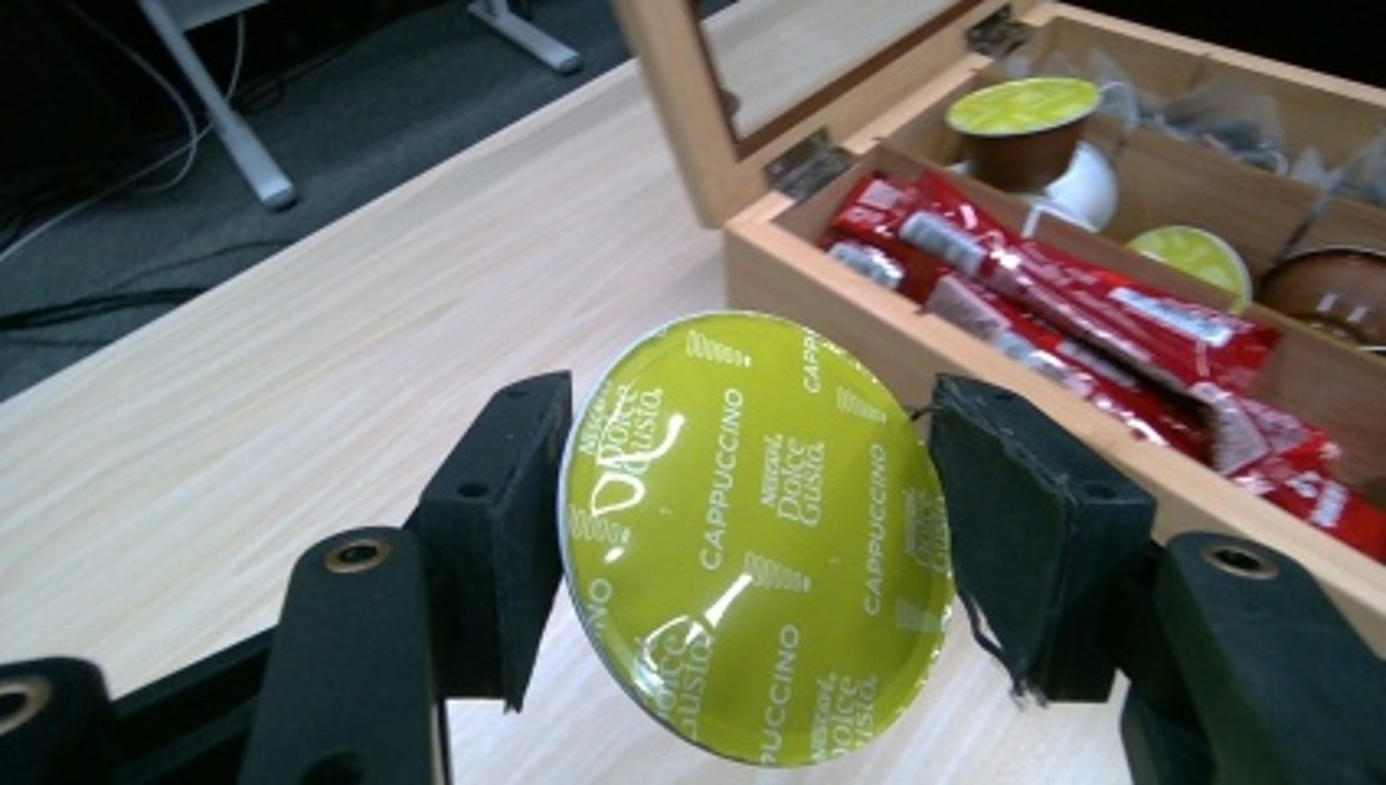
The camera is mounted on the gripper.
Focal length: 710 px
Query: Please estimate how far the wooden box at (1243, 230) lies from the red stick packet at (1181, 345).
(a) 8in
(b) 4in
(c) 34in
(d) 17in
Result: b
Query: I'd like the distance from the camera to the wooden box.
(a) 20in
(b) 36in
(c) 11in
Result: c
